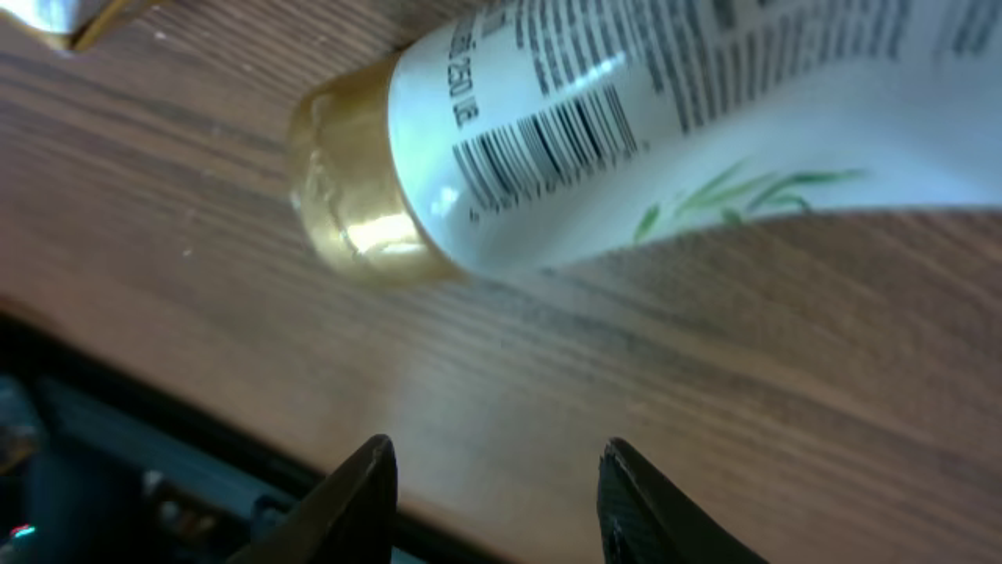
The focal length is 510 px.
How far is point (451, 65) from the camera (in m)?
0.082
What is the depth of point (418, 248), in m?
0.095
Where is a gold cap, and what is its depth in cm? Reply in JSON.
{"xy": [373, 243], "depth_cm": 9.7}
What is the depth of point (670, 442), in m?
0.175
